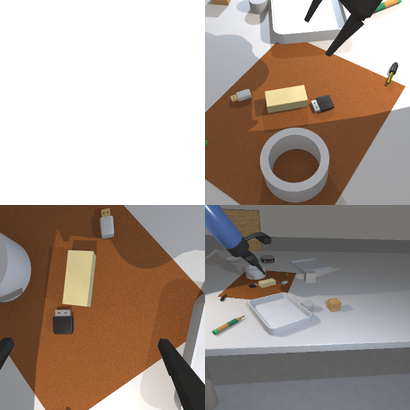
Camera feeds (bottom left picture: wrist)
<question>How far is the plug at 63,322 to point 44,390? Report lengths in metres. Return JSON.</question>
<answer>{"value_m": 0.112}</answer>
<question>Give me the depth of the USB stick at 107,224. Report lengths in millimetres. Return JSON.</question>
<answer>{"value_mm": 214}</answer>
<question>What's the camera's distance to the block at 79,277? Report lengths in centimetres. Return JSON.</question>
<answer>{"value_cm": 20.5}</answer>
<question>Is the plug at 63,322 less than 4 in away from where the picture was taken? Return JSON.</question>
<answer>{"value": false}</answer>
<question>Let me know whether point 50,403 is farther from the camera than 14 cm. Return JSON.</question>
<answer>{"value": true}</answer>
